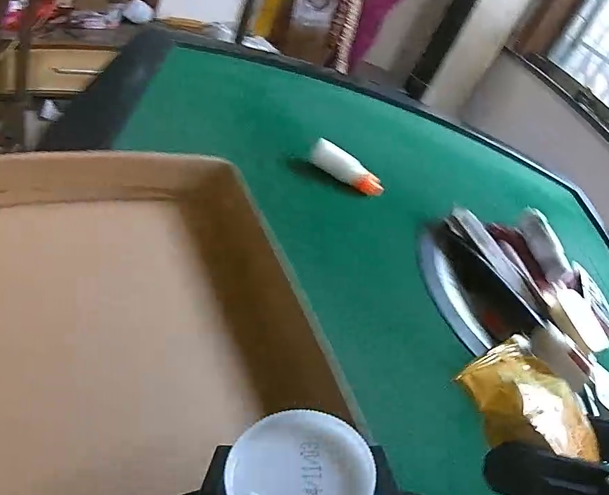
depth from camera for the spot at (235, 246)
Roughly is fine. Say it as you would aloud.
Twenty-eight centimetres

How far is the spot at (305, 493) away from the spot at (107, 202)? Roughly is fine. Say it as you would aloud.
Twenty-five centimetres

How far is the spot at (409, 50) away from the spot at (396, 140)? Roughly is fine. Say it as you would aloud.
One hundred eighty centimetres

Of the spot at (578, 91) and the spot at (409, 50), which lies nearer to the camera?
The spot at (578, 91)

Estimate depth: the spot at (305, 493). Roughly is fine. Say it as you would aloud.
Eight centimetres

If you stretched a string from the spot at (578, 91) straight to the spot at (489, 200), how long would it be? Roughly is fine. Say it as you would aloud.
One hundred fifty-five centimetres

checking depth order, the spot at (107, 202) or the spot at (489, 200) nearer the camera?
The spot at (107, 202)

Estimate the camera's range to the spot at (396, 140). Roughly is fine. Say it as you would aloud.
Fifty-five centimetres

